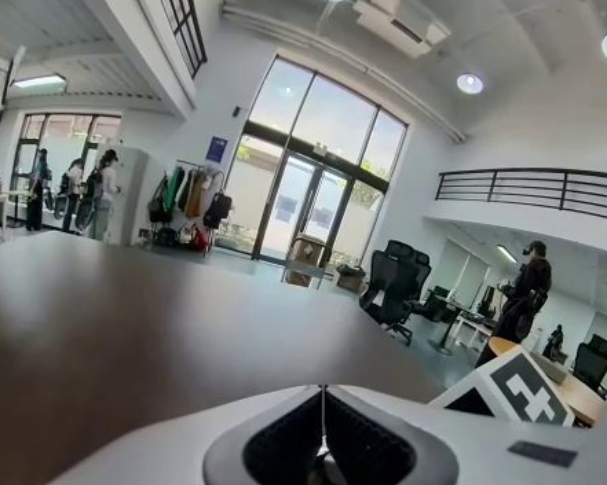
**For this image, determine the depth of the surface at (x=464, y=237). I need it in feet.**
The surface at (x=464, y=237) sits 17.0 ft from the camera.

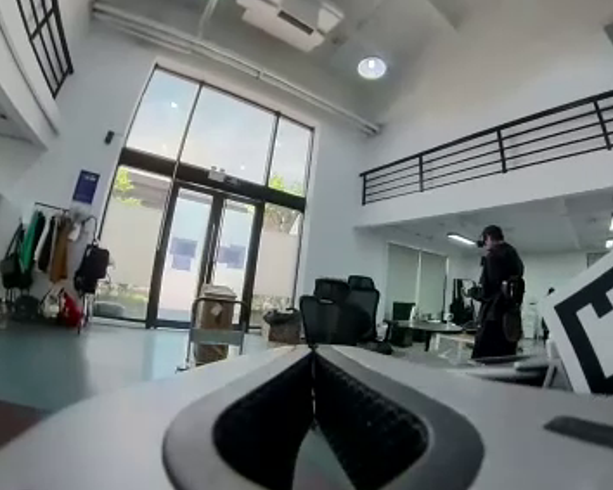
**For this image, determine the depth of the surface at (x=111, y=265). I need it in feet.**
The surface at (x=111, y=265) sits 10.5 ft from the camera.

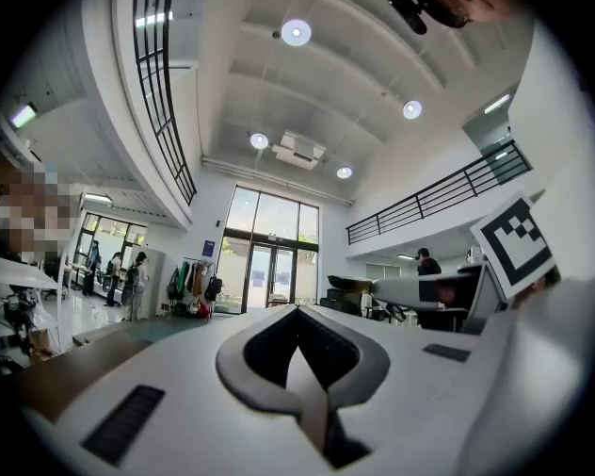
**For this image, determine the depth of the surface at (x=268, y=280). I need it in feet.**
The surface at (x=268, y=280) sits 14.4 ft from the camera.

